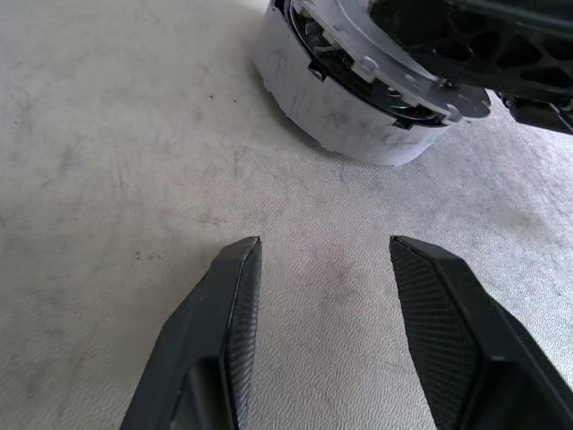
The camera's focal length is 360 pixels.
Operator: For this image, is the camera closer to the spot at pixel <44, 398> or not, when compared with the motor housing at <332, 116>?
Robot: Yes
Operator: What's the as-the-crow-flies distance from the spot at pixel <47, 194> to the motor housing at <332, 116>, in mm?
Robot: About 92 mm
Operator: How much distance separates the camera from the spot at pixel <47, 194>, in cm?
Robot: About 9.0 cm
